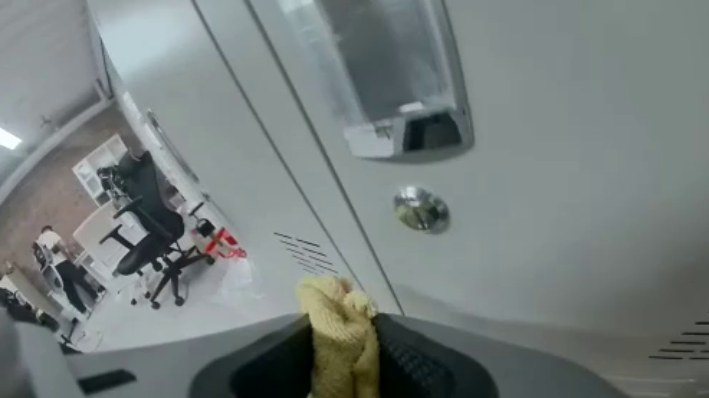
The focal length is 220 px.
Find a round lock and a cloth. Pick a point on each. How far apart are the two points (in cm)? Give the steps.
Round lock: pixel (420, 209), depth ≈ 8.4 cm
Cloth: pixel (340, 375), depth ≈ 8.8 cm
Offset across the image ≈ 8.5 cm
Depth offset = 8.8 - 8.4 = 0.4 cm
Total distance = √(offset across the image² + depth offset²) = √(8.5² + 0.4²) = 8.5 cm
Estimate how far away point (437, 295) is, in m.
0.121
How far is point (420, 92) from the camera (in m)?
0.053
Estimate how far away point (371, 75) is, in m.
0.057
